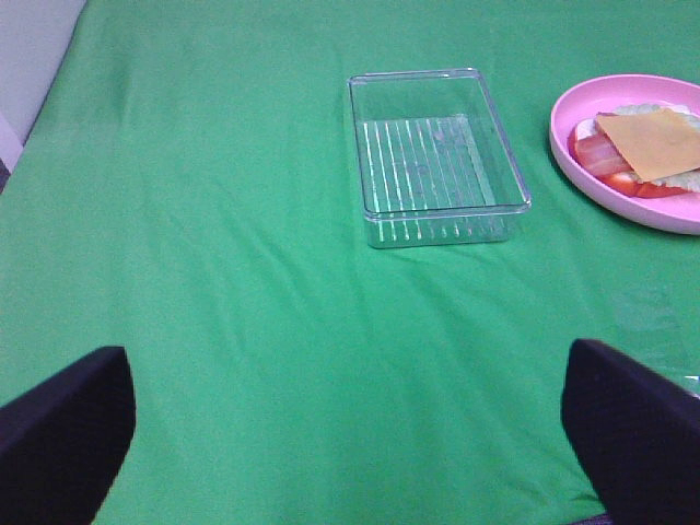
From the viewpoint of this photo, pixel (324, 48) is 65.6 cm away.
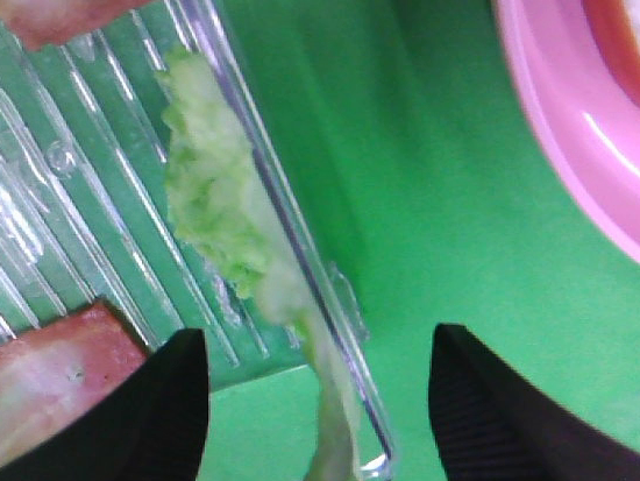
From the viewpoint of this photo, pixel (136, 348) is 19.3 cm away.
